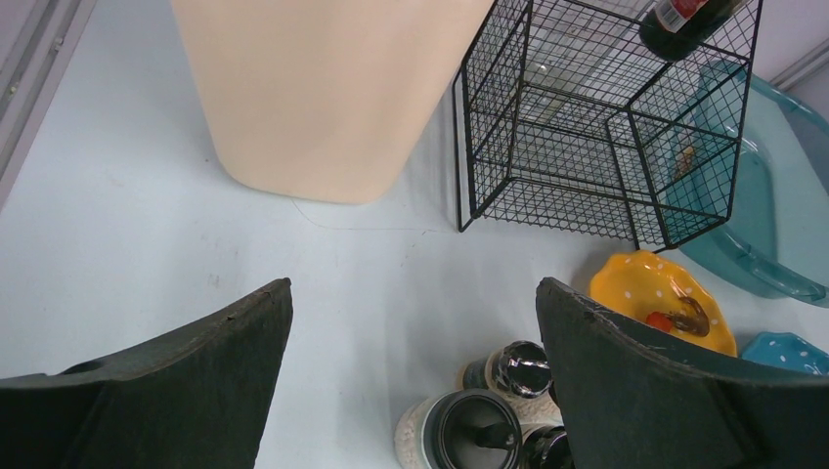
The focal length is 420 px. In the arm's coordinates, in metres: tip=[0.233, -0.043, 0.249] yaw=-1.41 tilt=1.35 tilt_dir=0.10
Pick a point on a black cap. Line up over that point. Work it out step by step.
Black cap: pixel (473, 427)
Where the gripper would land: (338, 382)
Gap right in the image: about 0.077 m
Gap up in the image: about -0.039 m
Image right, in the arm's axes = (cos(yaw), sin(yaw)) = (cos(-1.41), sin(-1.41)) = (0.160, -0.987)
Image up, in the arm's axes = (-sin(yaw), cos(yaw)) = (0.987, 0.160)
Move = gap right * image right + gap up * image up = 0.077 * (0.160, -0.987) + (-0.039) * (0.987, 0.160) = (-0.026, -0.082) m
Goal = tip + move = (0.233, -0.043) + (-0.026, -0.082) = (0.207, -0.125) m
Length of the move = sqrt((-0.026)^2 + (-0.082)^2) = 0.086 m
Already lined up (within 0.02 m)? 0.086 >= 0.02, so no
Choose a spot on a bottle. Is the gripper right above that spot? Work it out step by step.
Bottle: pixel (680, 23)
Where the gripper would land: (338, 382)
Gap right in the image: about 0.290 m
Gap up in the image: about 0.327 m
Image right, in the arm's axes = (cos(yaw), sin(yaw)) = (cos(-1.41), sin(-1.41)) = (0.160, -0.987)
Image up, in the arm's axes = (-sin(yaw), cos(yaw)) = (0.987, 0.160)
Move = gap right * image right + gap up * image up = 0.290 * (0.160, -0.987) + 0.327 * (0.987, 0.160) = (0.369, -0.234) m
Goal = tip + move = (0.233, -0.043) + (0.369, -0.234) = (0.602, -0.277) m
Length of the move = sqrt(0.369^2 + (-0.234)^2) = 0.437 m
Lined up (within 0.02 m)? 0.437 >= 0.02, so no
